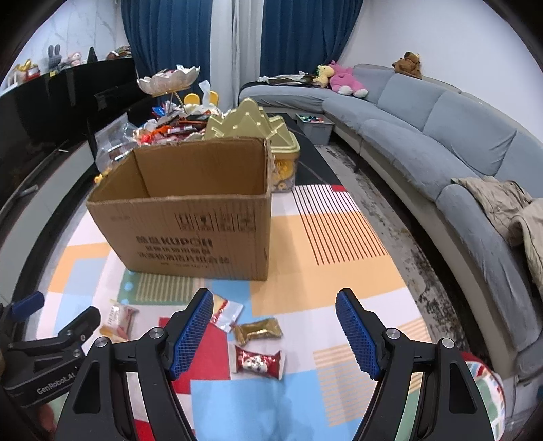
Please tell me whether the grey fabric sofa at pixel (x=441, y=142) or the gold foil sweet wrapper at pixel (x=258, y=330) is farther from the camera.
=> The grey fabric sofa is the more distant one.
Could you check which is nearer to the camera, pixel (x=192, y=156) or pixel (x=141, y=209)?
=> Pixel (x=141, y=209) is nearer.
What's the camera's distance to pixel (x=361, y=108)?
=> Roughly 1.244m from the viewpoint.
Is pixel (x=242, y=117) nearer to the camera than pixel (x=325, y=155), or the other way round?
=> Pixel (x=242, y=117) is closer.
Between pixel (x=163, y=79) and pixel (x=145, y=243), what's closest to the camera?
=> It's pixel (x=145, y=243).
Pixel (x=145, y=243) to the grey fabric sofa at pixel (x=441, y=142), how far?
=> My estimate is 1.614m.
